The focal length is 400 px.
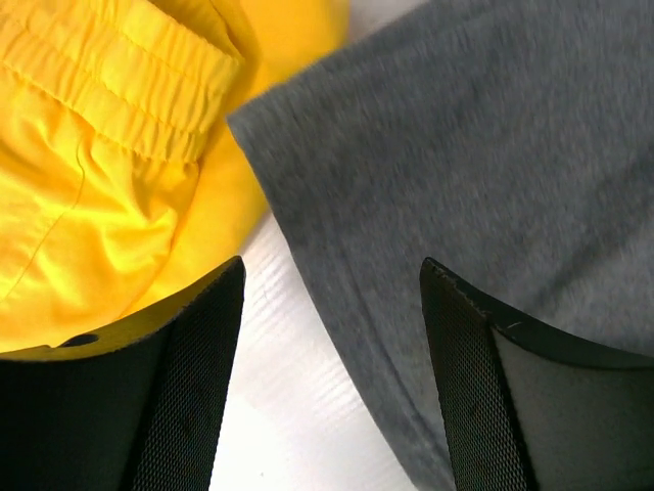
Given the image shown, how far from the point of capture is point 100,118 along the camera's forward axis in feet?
0.464

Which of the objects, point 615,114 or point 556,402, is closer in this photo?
point 556,402

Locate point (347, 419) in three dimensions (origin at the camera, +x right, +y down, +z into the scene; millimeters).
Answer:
(9, 87, 205)

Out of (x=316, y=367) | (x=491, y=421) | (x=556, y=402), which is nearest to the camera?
(x=556, y=402)

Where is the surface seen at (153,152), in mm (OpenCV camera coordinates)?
(-66, -36, 150)

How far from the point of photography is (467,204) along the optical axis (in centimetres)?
18.2

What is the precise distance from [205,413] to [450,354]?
0.067 m

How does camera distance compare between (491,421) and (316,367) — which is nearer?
(491,421)

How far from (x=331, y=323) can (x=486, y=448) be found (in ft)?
0.365

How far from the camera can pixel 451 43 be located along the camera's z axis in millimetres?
149

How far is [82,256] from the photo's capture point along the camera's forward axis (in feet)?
0.578

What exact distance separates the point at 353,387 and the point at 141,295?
111 millimetres

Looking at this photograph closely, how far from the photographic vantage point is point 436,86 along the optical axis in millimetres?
154

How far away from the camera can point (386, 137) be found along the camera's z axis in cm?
15.9

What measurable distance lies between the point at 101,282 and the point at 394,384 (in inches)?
5.73

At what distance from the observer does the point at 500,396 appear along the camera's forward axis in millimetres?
80

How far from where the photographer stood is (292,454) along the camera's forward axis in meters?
0.211

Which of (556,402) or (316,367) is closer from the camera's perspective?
(556,402)

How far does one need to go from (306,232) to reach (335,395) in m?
0.089

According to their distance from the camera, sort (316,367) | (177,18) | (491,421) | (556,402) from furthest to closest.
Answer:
(316,367) → (177,18) → (491,421) → (556,402)

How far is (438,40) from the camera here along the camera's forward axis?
0.485 feet

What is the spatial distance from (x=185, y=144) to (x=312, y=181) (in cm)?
5.1

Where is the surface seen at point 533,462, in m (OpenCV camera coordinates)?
(0.035, 0.037, 0.069)
